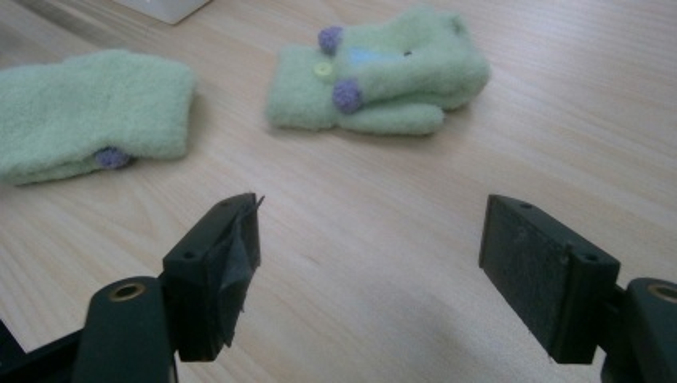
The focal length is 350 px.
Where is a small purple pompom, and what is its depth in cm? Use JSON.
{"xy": [347, 96], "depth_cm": 17.0}
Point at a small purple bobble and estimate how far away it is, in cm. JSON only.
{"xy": [110, 158], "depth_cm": 17.5}
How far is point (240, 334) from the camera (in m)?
0.134
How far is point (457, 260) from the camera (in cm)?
13.9
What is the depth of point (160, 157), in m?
0.178
